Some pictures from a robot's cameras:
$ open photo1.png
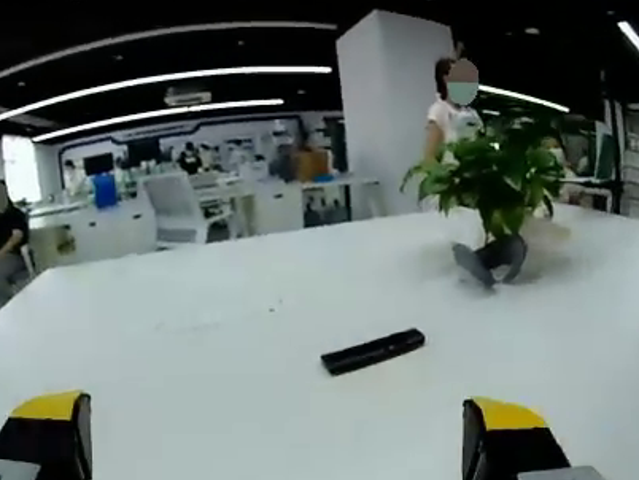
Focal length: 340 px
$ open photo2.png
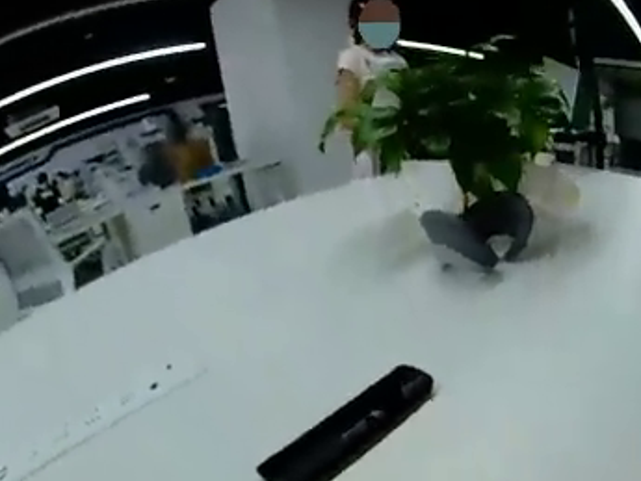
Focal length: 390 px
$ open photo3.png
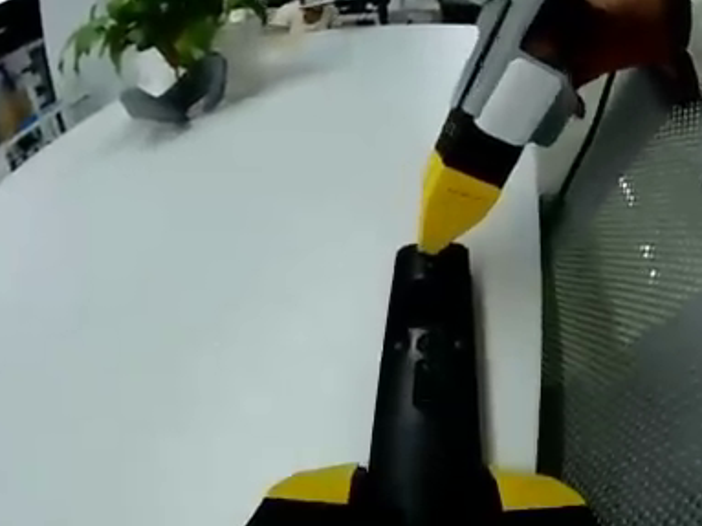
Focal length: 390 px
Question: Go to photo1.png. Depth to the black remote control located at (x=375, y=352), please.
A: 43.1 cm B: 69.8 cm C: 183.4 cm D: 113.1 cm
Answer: A

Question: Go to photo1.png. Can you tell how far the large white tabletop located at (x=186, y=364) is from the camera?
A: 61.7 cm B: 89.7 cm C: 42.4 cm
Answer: C

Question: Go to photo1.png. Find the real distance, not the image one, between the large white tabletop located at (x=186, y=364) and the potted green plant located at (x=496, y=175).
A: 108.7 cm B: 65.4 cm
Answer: B

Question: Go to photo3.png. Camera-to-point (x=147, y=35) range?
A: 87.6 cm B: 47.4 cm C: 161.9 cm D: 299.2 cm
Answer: B

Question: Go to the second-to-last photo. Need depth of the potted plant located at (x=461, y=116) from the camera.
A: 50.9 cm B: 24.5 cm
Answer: A

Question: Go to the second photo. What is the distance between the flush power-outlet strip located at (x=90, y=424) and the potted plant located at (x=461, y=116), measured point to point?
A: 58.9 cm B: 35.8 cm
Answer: A

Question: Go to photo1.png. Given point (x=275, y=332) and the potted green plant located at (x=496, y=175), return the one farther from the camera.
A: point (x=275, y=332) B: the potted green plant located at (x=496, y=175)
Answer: B

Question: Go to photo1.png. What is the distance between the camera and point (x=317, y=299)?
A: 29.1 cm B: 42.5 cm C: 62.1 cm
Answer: C

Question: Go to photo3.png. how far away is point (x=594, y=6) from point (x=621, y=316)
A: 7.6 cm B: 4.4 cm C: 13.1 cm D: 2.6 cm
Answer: C

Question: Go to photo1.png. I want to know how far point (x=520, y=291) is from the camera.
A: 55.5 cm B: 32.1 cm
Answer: A

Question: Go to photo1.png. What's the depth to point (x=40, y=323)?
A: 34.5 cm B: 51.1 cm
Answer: B

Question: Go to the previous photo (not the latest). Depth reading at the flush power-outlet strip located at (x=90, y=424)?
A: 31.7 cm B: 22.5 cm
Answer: A

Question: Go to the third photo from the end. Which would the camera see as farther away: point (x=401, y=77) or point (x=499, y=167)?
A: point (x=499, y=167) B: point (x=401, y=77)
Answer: B

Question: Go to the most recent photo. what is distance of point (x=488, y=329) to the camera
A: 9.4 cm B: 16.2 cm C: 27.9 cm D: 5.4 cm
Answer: B

